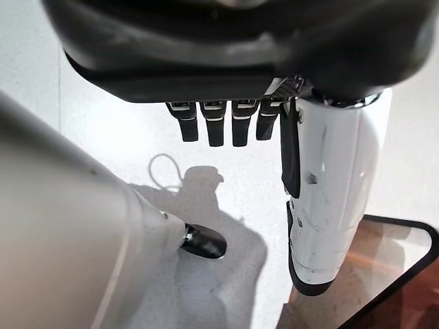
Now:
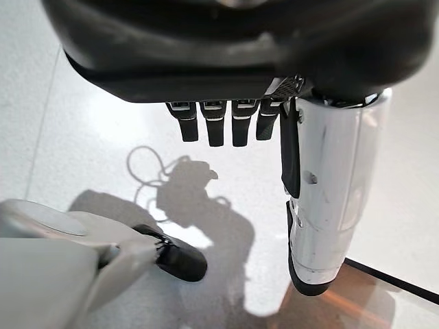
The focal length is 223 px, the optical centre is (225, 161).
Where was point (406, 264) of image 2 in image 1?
[409, 214]
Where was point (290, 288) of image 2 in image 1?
hidden
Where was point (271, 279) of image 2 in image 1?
[285, 245]
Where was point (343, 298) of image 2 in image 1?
[353, 252]
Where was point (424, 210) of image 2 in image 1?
[420, 162]
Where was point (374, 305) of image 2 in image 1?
[383, 254]
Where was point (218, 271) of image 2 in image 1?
[237, 246]
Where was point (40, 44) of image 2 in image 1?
[44, 76]
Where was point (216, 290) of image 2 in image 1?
[238, 262]
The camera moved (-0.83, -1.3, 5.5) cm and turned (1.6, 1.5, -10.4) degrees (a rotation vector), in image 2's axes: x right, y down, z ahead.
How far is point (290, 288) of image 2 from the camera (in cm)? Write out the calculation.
In image 1: hidden, so can't triangulate
Depth by eye ≈ 49.0 cm
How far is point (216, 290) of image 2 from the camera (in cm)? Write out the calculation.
In image 1: (238, 262)
Lens distortion: small
Corrected for the turn = (238, 262) rotated by (-1.6, -1.5, 10.4) degrees = (213, 270)
Parallax in y = 270 − 290 = -20 px
Pixels from centre = 270 − 161 = 109 px
Depth = (focal length × move down − pixels from centre × move ahead) / parallax = (223 × (-1.3) − 109 × 5.5) / (-20) = (-289.9 − 599.5) / (-20) = -889.4 / (-20) = 44.5 cm
